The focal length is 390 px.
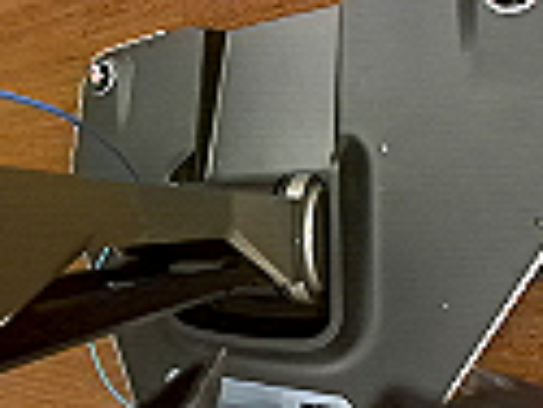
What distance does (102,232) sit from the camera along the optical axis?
0.641 feet

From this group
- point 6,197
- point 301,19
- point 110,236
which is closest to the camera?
point 6,197

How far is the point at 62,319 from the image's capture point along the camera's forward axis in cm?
18.6

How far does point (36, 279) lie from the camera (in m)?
0.15

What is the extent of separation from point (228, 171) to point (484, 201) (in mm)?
303

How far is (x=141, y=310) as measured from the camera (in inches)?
9.10

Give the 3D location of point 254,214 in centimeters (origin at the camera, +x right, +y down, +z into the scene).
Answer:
(-1.3, 0.8, 29.4)

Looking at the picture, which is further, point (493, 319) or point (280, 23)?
point (280, 23)

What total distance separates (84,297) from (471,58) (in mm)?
401

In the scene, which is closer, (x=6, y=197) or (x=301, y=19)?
(x=6, y=197)

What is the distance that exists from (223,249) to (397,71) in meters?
0.27

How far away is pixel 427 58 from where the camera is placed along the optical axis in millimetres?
406

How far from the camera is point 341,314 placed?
36.9cm

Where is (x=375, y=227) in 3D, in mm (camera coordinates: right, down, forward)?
(105, 24, 393)

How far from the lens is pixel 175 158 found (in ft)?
1.72

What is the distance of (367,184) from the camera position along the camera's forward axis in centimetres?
40.3

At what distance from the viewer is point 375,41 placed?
432 millimetres

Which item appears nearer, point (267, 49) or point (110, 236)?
point (110, 236)

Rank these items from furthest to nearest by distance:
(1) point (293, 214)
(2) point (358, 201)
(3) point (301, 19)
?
(3) point (301, 19) > (2) point (358, 201) > (1) point (293, 214)

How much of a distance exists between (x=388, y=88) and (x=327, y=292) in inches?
8.85

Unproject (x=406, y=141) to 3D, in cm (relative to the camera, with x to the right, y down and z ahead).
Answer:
(13.9, -6.5, 39.9)

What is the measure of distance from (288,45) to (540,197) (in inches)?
13.88

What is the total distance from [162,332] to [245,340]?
154 mm
